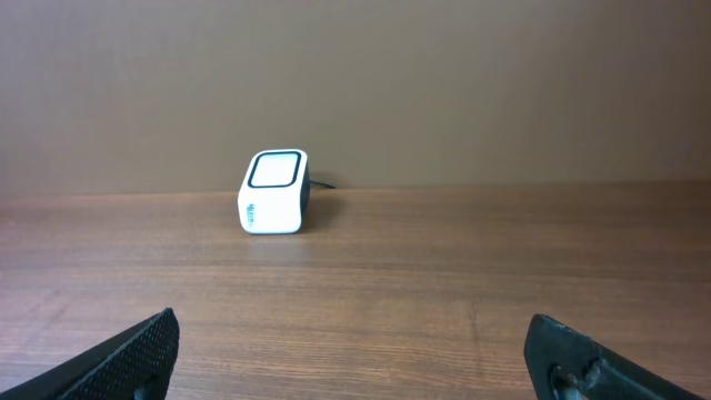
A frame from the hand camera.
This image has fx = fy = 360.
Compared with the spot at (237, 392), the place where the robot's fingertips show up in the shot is higher.
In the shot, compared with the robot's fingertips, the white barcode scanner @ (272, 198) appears higher.
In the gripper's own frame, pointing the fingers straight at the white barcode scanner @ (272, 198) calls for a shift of 112 mm to the left and 134 mm down.
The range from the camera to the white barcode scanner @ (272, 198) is 494 mm.
